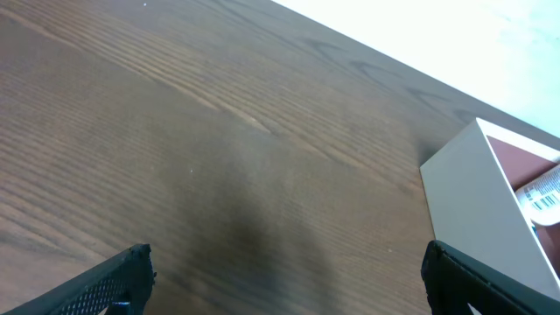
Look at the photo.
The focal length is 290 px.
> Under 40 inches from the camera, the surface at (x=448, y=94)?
Yep.
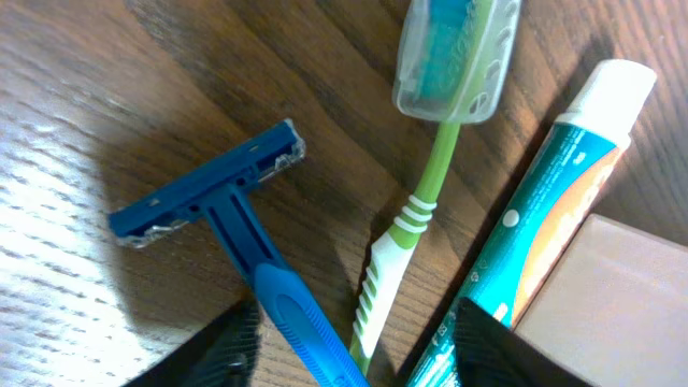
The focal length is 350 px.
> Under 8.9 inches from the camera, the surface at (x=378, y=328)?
Yep.
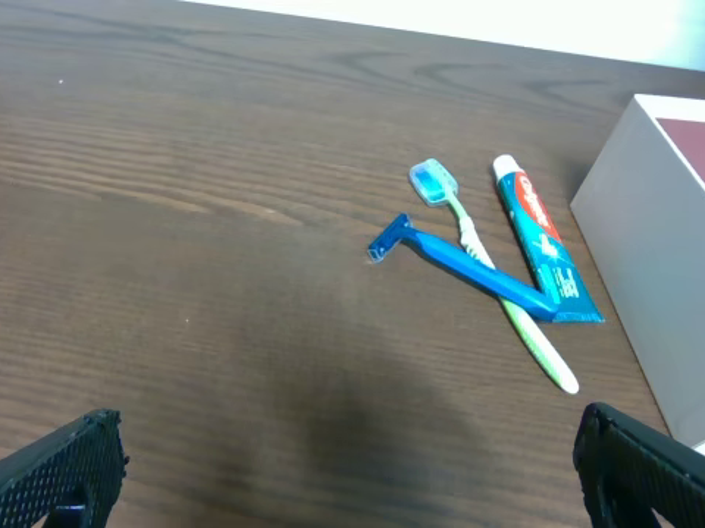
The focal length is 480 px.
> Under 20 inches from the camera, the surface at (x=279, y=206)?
Yep.
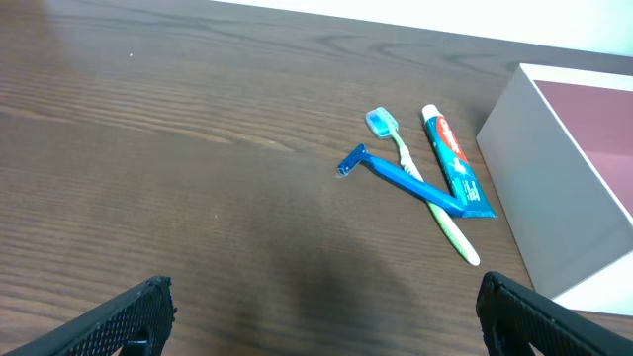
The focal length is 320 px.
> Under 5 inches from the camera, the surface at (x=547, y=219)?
Nope.
